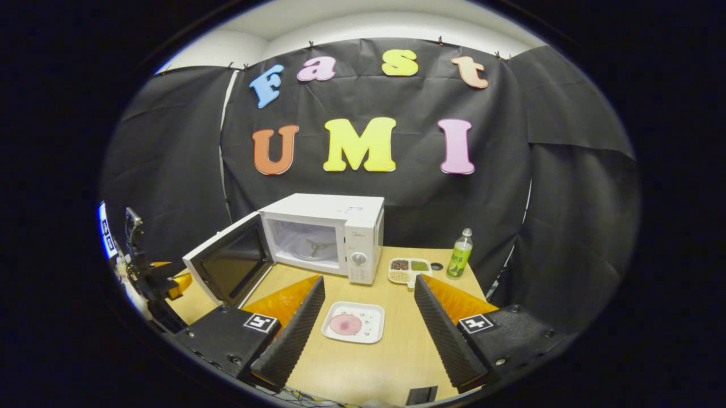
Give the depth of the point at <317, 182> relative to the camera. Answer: Roughly 908mm.
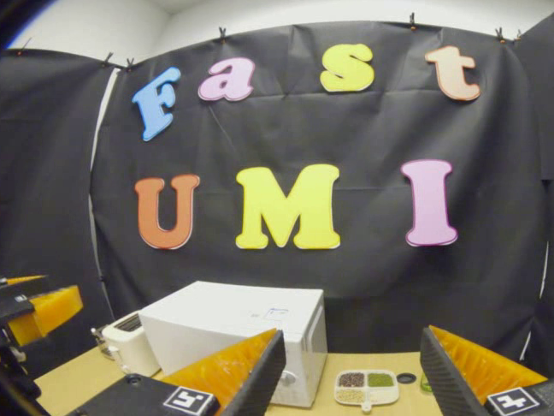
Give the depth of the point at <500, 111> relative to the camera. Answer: Roughly 649mm.
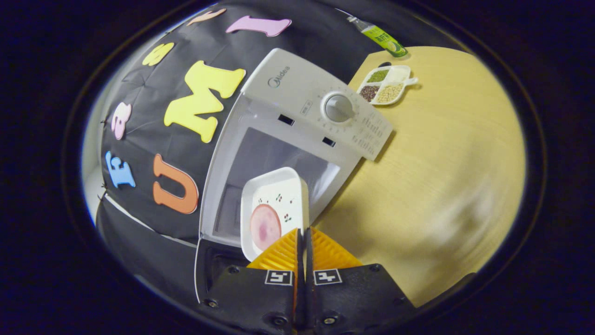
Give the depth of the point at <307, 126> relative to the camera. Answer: Roughly 207mm.
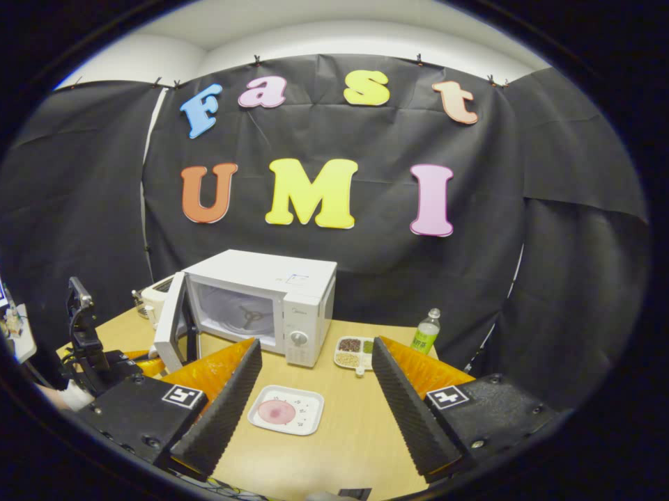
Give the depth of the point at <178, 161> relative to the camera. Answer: Roughly 825mm.
